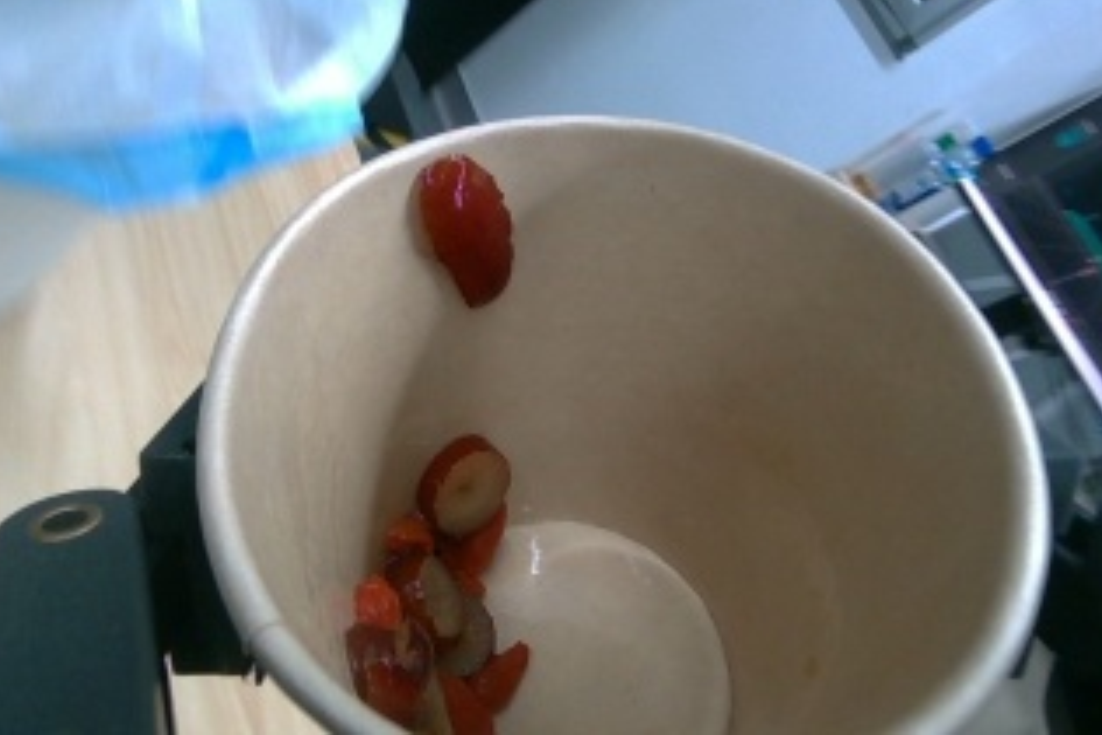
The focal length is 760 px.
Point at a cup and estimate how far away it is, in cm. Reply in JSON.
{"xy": [813, 421], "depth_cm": 10.1}
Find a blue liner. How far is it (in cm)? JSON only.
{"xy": [78, 54], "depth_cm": 16.8}
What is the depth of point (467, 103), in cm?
188.4
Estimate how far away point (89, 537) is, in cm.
6.4
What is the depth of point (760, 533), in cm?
12.2
